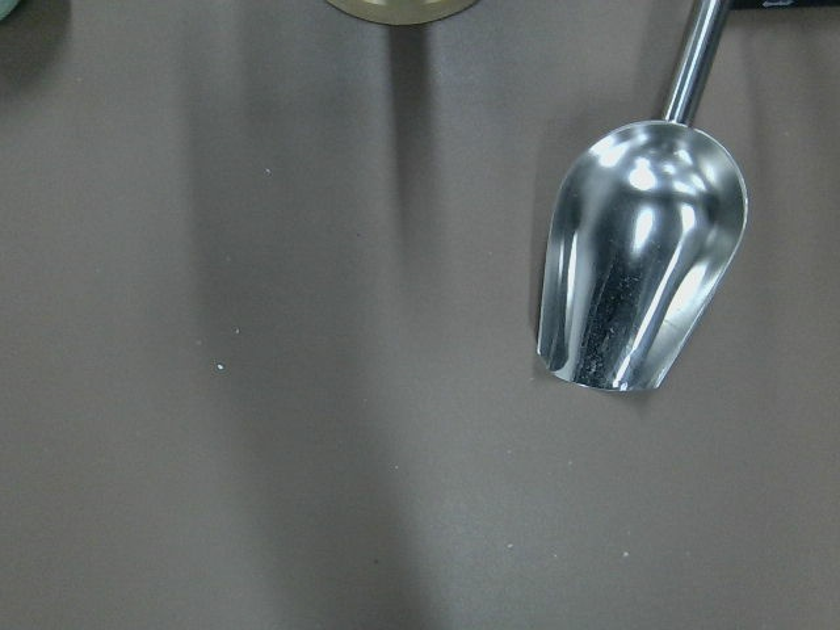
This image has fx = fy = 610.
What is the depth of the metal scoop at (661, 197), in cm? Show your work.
True size ≈ 9.2 cm
Edge pixels: (581, 155), (741, 239)
Apparent size = sqrt((741 - 581)^2 + (239 - 155)^2) = 181 px
Depth = focal length * true size / apparent size = 610 * 9.2 / 181 = 31.0 cm
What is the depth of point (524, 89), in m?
0.344
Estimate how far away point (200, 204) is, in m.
0.352
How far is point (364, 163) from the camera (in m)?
0.348
